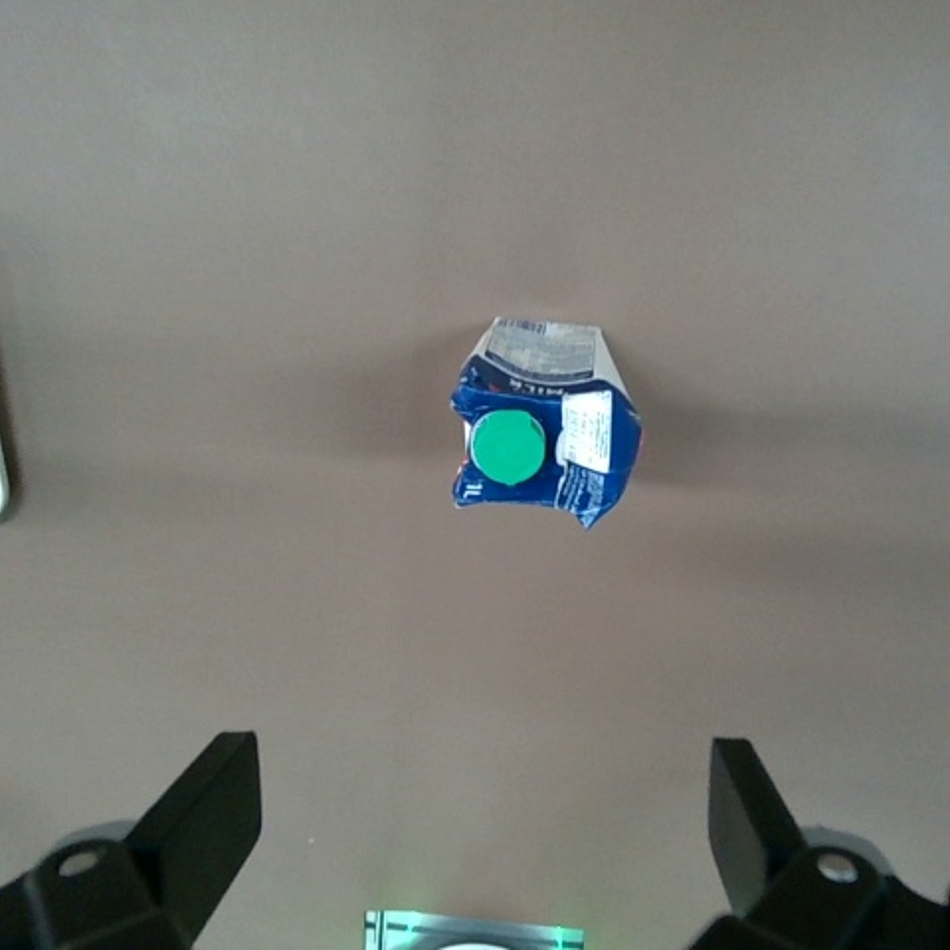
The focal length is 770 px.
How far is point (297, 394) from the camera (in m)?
0.522
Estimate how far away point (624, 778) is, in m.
0.615
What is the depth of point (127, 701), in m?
0.606
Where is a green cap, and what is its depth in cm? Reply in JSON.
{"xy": [509, 444], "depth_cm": 33.3}
